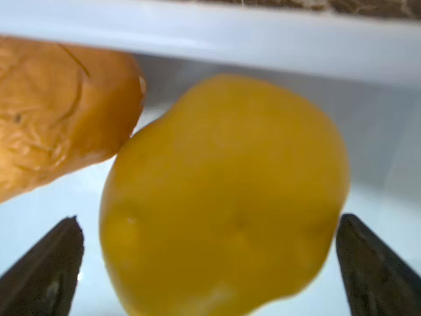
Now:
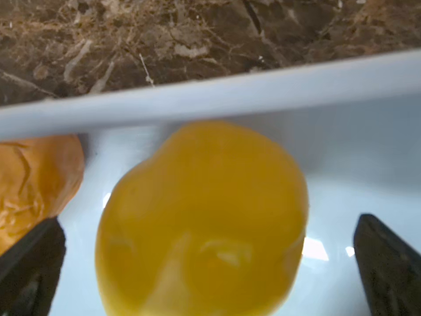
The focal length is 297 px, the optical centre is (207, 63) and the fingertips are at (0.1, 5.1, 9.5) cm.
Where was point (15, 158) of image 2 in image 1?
[72, 81]
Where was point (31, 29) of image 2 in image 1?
out of view
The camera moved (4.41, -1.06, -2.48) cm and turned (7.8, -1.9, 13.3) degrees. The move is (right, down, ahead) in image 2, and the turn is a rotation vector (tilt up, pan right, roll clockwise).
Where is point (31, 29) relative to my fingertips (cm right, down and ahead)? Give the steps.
Match in image 1: out of view, so can't triangulate
Depth ≈ 15.2 cm
Right of the camera ≈ -9.1 cm
Down from the camera ≈ -1.6 cm
From the fingertips = (right, down, depth) − fingertips = (-9.1, -1.6, 15.2) − (0.1, 5.1, 9.5) = (-9.2, -6.7, 5.7) cm
If I closed now, would that point be between the fingertips? no
